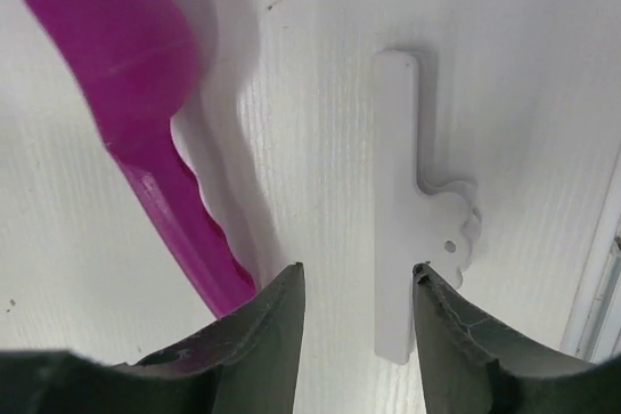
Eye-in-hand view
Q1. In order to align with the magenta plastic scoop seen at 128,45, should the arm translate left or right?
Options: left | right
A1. left

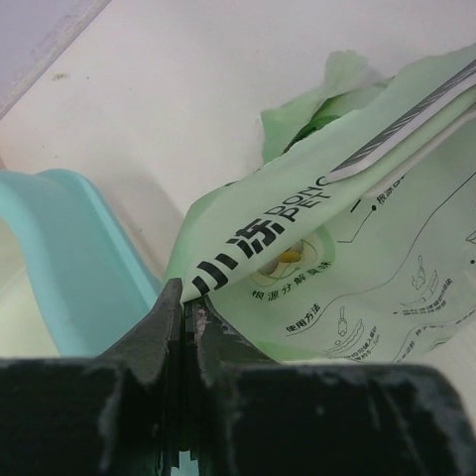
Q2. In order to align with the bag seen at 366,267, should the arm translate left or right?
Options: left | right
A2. right

